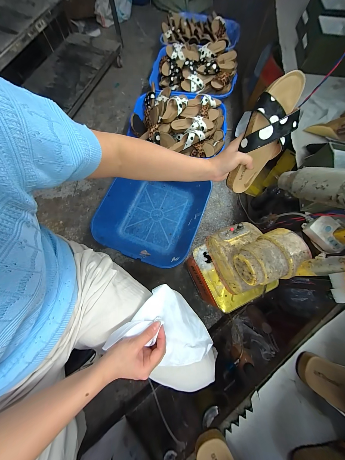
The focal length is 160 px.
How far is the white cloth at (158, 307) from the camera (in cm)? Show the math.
Edge pixels: (166, 284), (104, 350)
Physical size ≈ 20.1 cm
Size in the image = √((166 - 104)² + (350 - 284)²) = 91 px
Depth = focal length × physical size / size in the image = 160 × 20.1 / 91 = 35.3 cm
